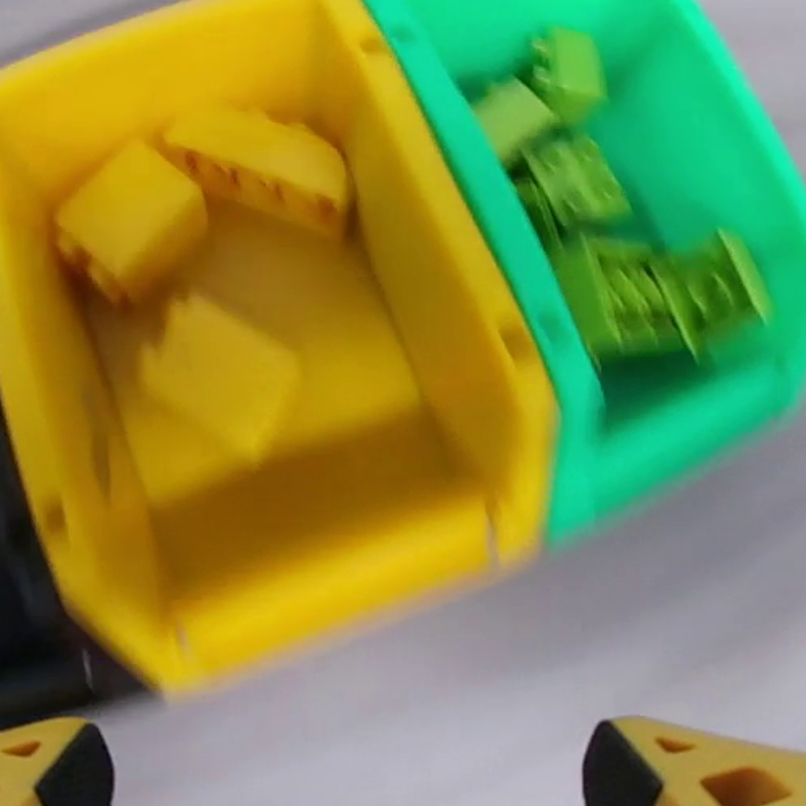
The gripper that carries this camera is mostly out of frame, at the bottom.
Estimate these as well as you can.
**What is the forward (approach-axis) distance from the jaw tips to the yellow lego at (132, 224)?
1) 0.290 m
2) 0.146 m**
2

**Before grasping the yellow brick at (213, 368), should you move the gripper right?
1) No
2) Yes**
1

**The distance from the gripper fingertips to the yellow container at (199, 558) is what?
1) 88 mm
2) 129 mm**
2

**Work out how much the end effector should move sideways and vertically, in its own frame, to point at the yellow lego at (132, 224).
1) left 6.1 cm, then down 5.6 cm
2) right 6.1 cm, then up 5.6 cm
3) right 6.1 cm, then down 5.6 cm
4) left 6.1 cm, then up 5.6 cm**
4

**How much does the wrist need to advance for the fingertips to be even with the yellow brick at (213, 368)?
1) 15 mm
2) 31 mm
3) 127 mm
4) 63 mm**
3

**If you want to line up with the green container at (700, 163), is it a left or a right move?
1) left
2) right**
2

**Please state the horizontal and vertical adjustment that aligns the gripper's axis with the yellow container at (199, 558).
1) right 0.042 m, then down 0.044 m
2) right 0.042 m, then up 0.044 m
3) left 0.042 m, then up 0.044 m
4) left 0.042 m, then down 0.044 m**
4

